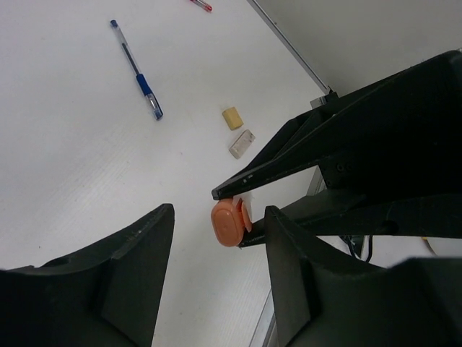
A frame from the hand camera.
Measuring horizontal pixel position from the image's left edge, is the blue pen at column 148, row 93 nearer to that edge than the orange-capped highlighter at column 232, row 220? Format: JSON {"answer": "yes"}
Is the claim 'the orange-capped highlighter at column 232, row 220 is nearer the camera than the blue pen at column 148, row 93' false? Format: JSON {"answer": "no"}
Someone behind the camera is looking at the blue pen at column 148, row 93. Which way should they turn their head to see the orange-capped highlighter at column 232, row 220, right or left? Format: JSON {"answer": "right"}
